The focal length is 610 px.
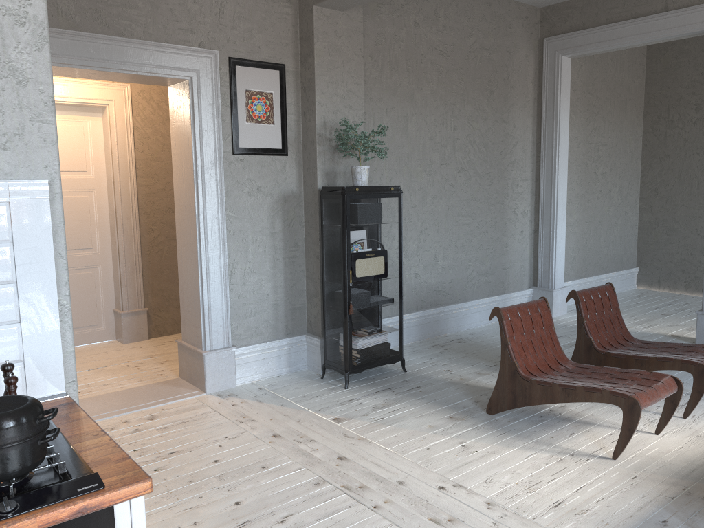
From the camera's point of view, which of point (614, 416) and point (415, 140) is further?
point (415, 140)

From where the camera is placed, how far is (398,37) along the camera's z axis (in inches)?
206

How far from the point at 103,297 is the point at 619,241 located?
624 centimetres

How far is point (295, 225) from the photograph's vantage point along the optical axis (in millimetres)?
4759

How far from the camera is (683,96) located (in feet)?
25.2

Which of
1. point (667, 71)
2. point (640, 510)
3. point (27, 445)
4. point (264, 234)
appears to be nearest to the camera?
point (27, 445)

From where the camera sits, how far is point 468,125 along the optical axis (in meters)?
5.92

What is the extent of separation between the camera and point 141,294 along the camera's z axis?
5.83m

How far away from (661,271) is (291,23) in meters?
5.98

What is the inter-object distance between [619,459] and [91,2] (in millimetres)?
4032

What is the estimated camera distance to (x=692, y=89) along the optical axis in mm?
7587

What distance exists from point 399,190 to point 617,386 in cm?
209

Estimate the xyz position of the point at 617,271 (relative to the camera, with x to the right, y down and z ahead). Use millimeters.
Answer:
(3147, 95, 8005)

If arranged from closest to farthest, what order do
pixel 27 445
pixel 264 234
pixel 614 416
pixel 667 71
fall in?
pixel 27 445, pixel 614 416, pixel 264 234, pixel 667 71

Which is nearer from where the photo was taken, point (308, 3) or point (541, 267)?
point (308, 3)

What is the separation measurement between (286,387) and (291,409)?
44cm

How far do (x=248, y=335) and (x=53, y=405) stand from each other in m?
2.78

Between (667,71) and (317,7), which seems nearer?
(317,7)

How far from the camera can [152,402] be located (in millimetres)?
4176

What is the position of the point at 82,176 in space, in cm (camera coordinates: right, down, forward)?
(-270, -80, 555)

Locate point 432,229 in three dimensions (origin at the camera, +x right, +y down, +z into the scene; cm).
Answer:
(51, -32, 575)

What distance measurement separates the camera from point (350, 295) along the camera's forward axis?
4.38m

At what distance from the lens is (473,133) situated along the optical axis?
5.98 meters
